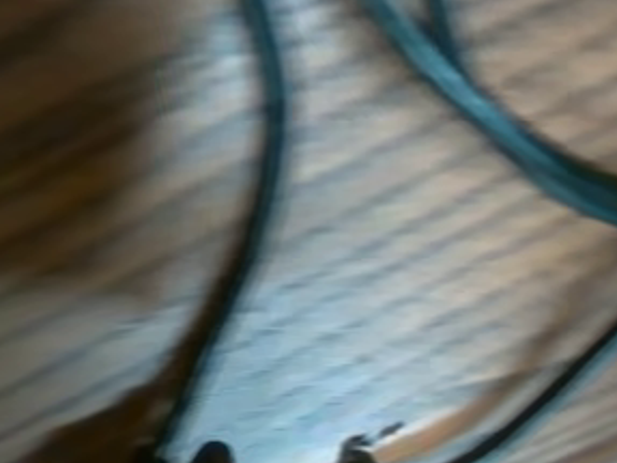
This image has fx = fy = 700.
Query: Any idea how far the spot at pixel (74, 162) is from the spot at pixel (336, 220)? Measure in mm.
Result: Approx. 42mm
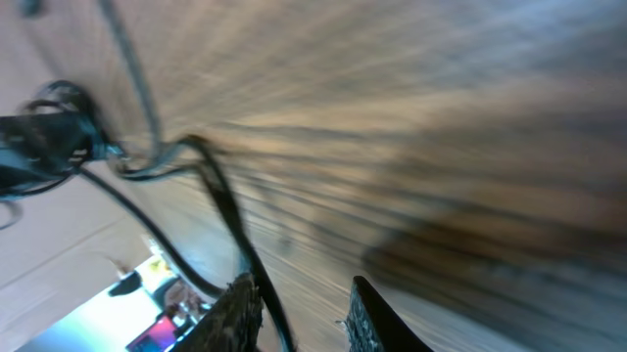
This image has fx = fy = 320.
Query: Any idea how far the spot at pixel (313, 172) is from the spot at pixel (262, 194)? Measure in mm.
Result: Approx. 39mm
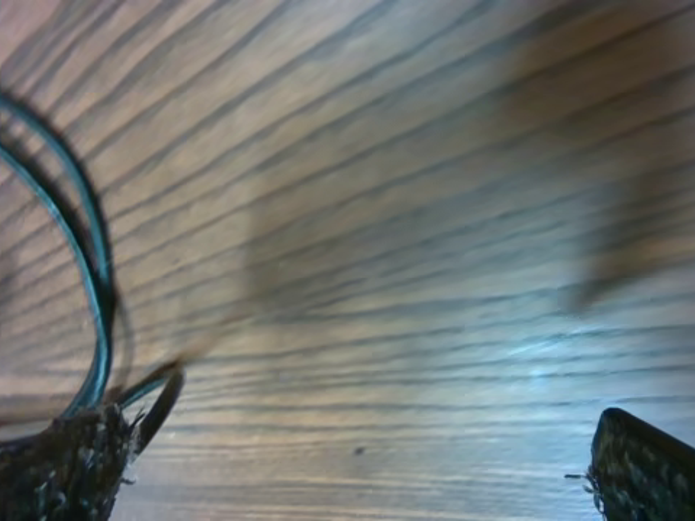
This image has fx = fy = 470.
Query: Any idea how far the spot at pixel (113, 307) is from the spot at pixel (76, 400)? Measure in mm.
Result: Approx. 67mm
